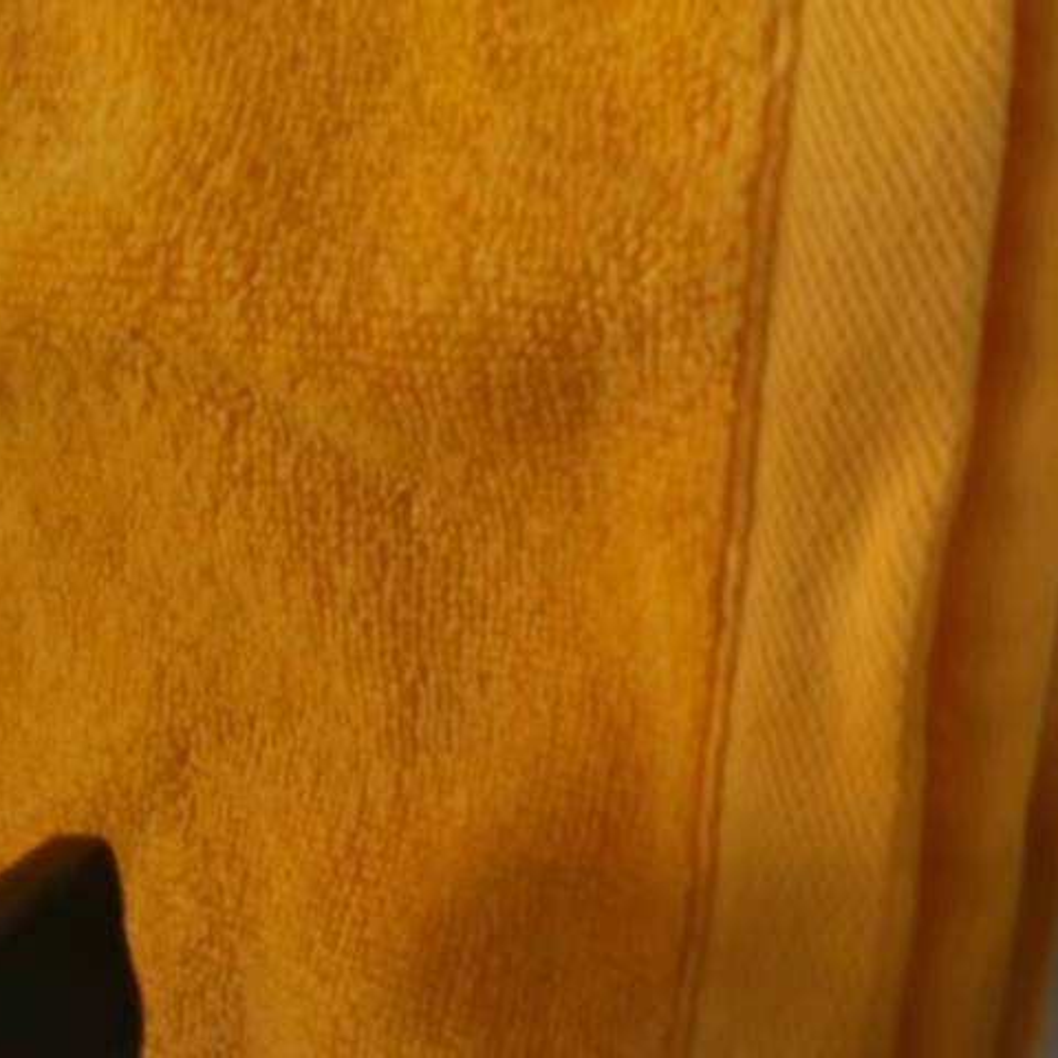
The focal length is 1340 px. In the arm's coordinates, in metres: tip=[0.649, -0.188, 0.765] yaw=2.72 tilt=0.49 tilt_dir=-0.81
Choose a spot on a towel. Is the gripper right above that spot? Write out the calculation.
Towel: pixel (503, 457)
Where the gripper would land: (660, 839)
Gap right in the image ≈ -0.017 m
Gap up in the image ≈ 0.034 m
Image right, in the arm's axes = (cos(yaw), sin(yaw)) = (cos(2.72), sin(2.72)) = (-0.912, 0.409)
Image up, in the arm's axes = (-sin(yaw), cos(yaw)) = (-0.409, -0.912)
Move = gap right * image right + gap up * image up = -0.017 * (-0.912, 0.409) + 0.034 * (-0.409, -0.912) = (0.002, -0.038) m
Target = tip + move = (0.649, -0.188) + (0.002, -0.038) = (0.651, -0.226) m
Distance to move = sqrt(0.002^2 + (-0.038)^2) = 0.038 m
Lined up (within 0.02 m)? 0.038 >= 0.02, so no
